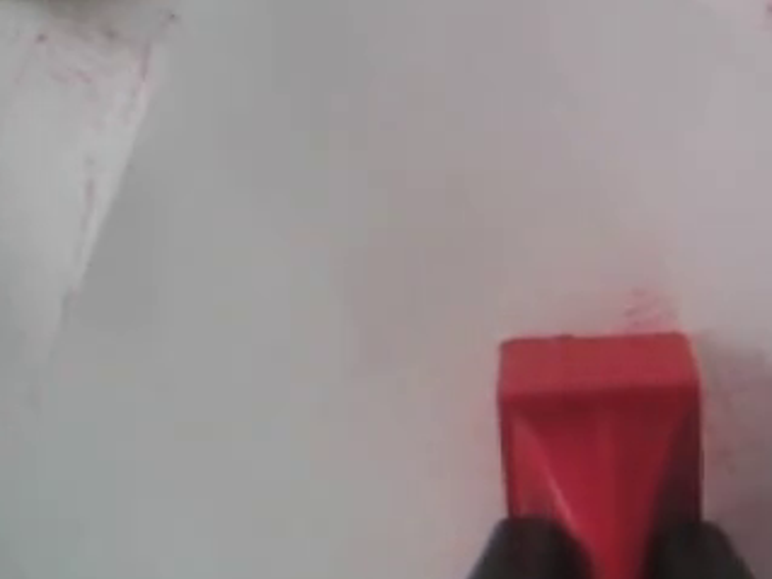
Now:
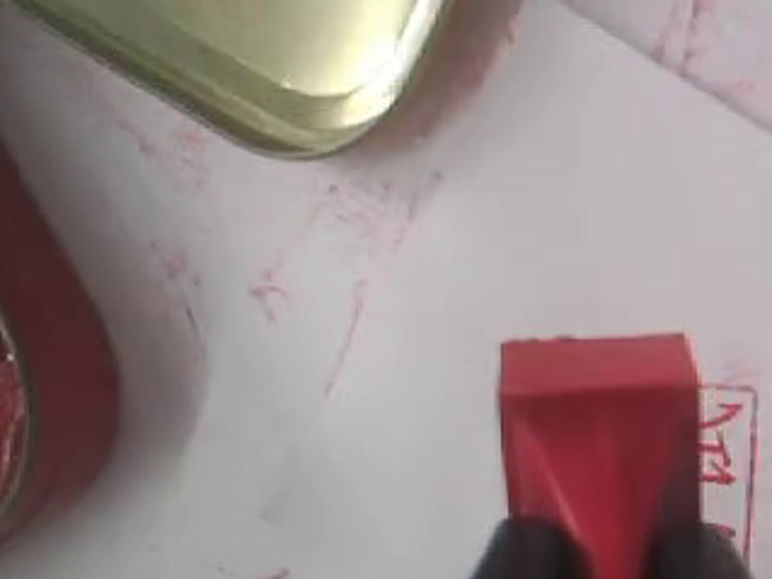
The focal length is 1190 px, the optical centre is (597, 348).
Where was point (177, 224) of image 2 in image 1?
out of view
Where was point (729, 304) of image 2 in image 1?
[554, 177]
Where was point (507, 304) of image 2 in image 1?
[275, 184]
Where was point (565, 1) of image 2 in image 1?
out of view
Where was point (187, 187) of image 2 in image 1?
out of view
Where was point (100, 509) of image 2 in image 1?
out of view
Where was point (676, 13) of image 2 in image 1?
out of view
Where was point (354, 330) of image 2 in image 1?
[90, 223]
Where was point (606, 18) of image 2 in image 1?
out of view
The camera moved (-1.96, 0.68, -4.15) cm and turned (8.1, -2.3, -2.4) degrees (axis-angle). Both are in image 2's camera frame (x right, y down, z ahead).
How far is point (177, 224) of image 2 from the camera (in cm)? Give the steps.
In image 1: out of view, so can't triangulate
Estimated depth ≈ 21.9 cm
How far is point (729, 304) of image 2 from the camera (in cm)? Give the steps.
In image 1: (554, 177)
Lens distortion: small
With the camera's turn undone = (554, 177) rotated by (-8.1, 2.3, 2.4) degrees = (606, 346)
Shift in x = 606 - 729 = -123 px
Pixels from centre = 606 - 597 = 9 px
Depth = (focal length * move right - pixels from centre * move ahead) / shift = (1190 * (-1.96) - 9 * (-4.15)) / (-123) = (-2332.4 - (-37.35)) / (-123) = -2295.05 / (-123) = 18.7 cm
